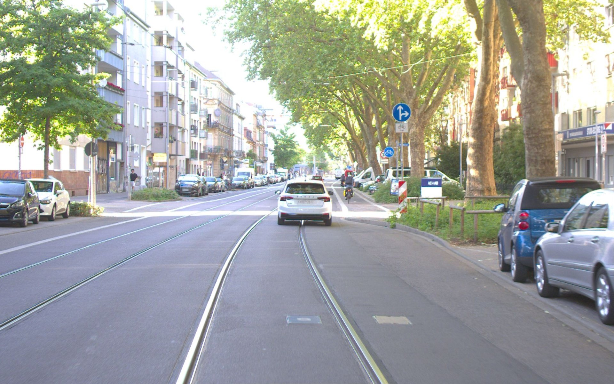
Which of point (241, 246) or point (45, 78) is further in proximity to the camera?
point (45, 78)

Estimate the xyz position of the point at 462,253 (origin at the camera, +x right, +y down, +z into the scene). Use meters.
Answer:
(3.32, 1.37, 23.05)

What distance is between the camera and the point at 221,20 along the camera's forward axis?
216 ft

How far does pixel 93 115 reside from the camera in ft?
148

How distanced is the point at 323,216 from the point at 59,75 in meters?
14.1

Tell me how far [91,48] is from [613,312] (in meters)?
35.3

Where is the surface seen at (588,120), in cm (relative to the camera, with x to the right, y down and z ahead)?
(1831, -436, 7073)

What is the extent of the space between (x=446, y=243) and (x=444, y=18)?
2579 centimetres

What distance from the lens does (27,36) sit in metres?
45.7

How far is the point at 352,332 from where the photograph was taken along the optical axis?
10989 mm

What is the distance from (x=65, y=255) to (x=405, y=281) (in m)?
7.81

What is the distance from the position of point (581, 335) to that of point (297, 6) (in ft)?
164

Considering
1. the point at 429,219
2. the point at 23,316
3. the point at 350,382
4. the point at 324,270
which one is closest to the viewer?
the point at 350,382

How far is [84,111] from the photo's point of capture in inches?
1673

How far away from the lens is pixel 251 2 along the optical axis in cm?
6127

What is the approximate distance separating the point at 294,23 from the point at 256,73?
10.8m

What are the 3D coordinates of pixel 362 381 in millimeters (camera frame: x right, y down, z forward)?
(439, 1460, 8337)

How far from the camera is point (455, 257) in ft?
71.9

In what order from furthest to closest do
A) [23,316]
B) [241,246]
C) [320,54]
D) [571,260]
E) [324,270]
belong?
[320,54], [241,246], [324,270], [571,260], [23,316]

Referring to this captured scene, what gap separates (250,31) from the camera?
66.2 meters

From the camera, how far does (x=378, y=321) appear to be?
11727mm

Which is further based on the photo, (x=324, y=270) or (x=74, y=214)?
(x=74, y=214)

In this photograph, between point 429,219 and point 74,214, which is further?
point 74,214
